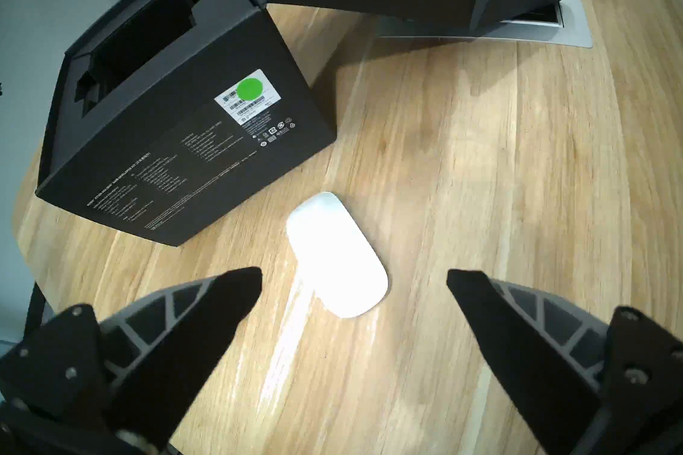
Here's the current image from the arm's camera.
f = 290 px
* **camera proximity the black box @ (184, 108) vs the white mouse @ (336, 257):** the black box
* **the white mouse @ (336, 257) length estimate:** 11.1 centimetres
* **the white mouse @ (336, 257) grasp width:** 6.5 centimetres
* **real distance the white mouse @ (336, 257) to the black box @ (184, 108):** 16.1 centimetres
